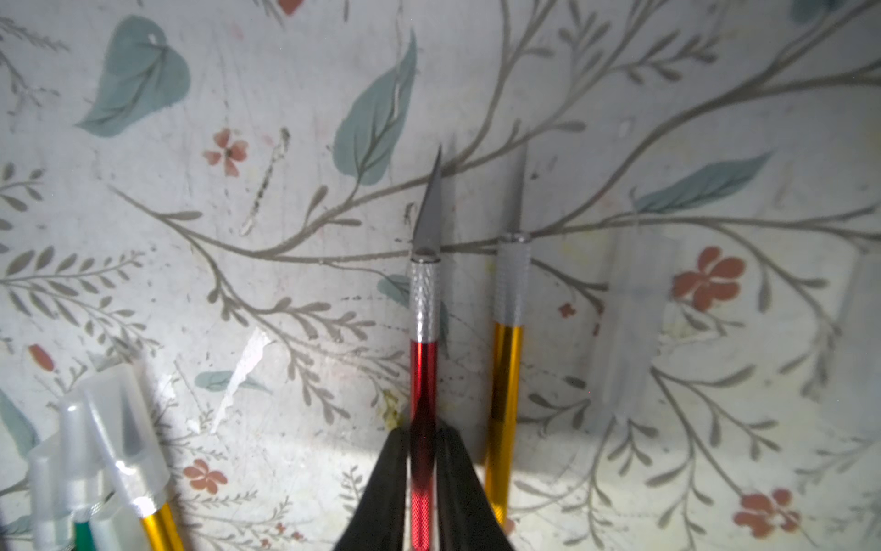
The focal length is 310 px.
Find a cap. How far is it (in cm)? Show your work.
Location: (120, 416)
Opposite edges: (103, 371), (153, 513)
Size in pixels = √((153 - 103)² + (513 - 371)²) = 151 px
Real size ≈ 4.8 cm
Depth = focal length · real size / size in pixels = 310 · 4.8 / 151 = 9.9 cm
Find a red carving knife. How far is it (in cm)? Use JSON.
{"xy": [426, 234], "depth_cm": 7.9}
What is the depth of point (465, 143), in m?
0.073
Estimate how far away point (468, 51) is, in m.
0.069
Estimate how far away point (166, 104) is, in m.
0.076
